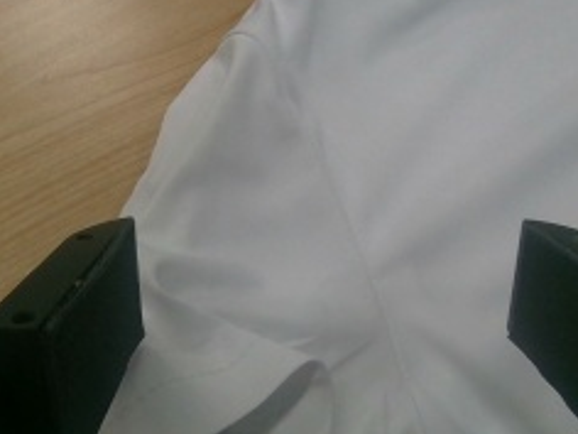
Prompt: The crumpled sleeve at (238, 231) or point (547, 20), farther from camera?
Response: Point (547, 20)

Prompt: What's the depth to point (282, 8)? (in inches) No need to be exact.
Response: 7 in

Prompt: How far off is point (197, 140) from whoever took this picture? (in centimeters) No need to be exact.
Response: 16 cm

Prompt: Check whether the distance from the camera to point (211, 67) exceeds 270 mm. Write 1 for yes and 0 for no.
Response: 0

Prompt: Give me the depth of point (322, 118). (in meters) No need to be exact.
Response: 0.16 m

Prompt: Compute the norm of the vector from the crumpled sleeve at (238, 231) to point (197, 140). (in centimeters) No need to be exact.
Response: 3 cm

